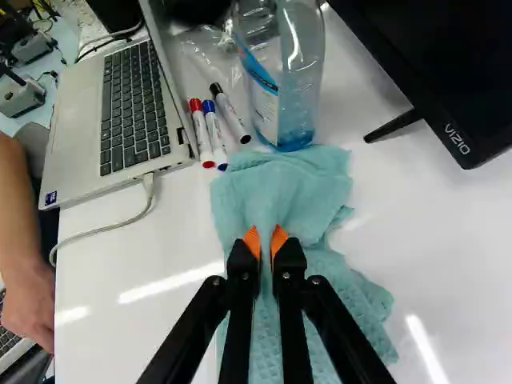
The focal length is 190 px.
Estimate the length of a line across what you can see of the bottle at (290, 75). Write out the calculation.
Real size ≈ 6.6 cm
Edge pixels: (246, 75), (321, 75)
Size in the image = 321 − 246 = 75 px
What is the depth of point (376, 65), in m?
0.29
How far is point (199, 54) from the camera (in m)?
0.33
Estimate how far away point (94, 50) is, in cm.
37.2
